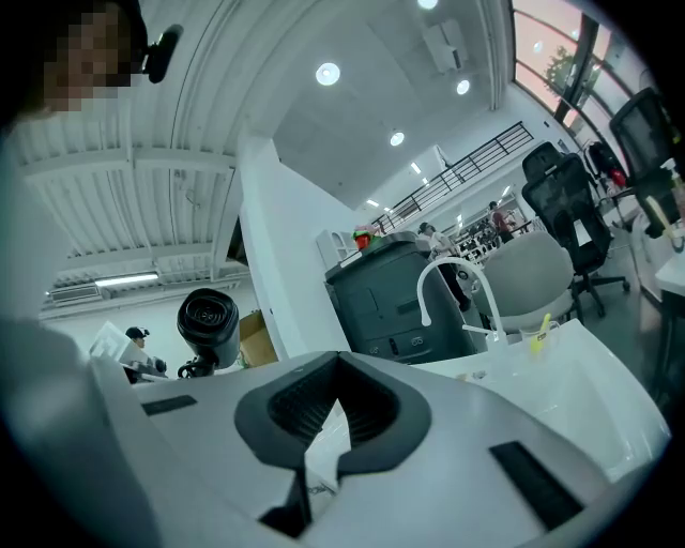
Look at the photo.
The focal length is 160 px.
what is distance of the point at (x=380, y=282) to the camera Somewhere near 752 millimetres.
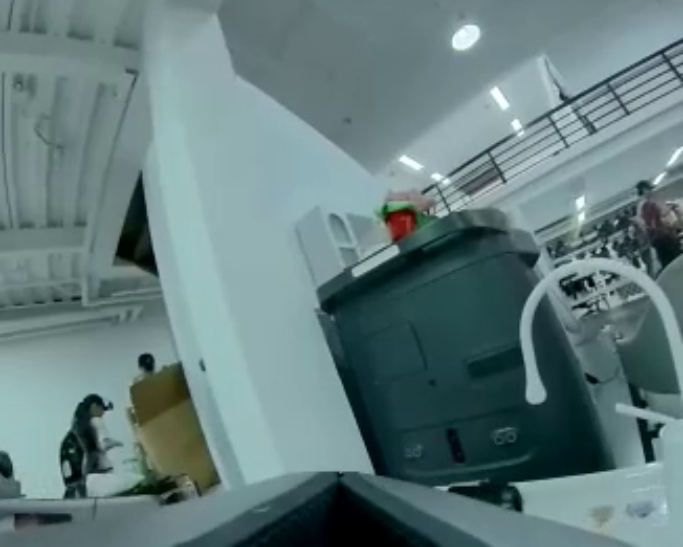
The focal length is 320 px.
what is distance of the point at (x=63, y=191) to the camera Somewhere near 1990 millimetres.
